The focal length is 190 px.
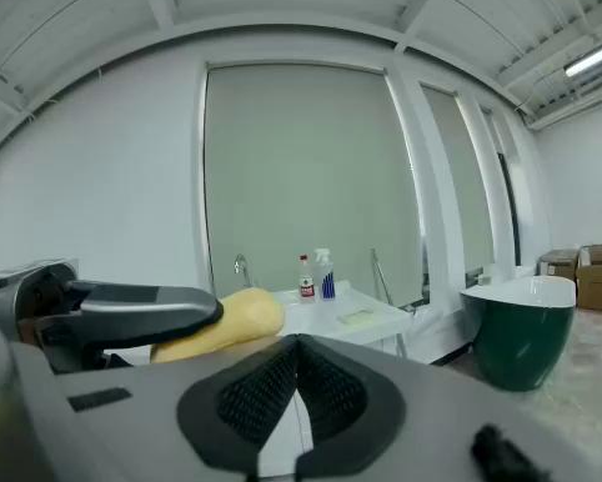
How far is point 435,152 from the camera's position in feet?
3.82

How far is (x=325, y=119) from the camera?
1221 millimetres

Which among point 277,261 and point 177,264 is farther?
point 277,261

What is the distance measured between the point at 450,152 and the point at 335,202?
128.3 centimetres

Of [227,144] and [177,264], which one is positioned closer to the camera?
[177,264]

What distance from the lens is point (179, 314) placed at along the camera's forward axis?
2.99 inches

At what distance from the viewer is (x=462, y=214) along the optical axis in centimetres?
136.8

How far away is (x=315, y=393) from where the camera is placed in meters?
0.08

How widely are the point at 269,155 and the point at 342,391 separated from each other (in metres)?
1.25

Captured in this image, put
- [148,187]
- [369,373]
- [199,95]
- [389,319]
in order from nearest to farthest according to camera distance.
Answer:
[369,373] → [389,319] → [148,187] → [199,95]

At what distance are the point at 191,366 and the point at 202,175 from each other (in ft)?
4.02

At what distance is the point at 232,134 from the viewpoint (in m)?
1.11

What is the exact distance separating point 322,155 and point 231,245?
0.83 m

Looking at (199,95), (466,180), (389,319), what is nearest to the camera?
(389,319)

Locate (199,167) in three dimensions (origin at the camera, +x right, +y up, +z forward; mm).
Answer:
(-621, 449, 1029)

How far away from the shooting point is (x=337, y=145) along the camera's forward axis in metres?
1.22

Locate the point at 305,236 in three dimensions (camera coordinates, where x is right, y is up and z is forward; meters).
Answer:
(0.027, 0.027, 1.151)

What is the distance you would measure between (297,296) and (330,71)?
174.9cm

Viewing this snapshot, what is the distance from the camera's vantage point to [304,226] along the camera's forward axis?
45.39 inches

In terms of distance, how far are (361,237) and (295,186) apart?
54.4 centimetres

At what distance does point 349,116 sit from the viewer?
1257mm

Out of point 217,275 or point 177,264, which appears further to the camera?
point 217,275

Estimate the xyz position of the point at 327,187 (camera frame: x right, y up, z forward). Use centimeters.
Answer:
(17.4, 34.4, 119.3)
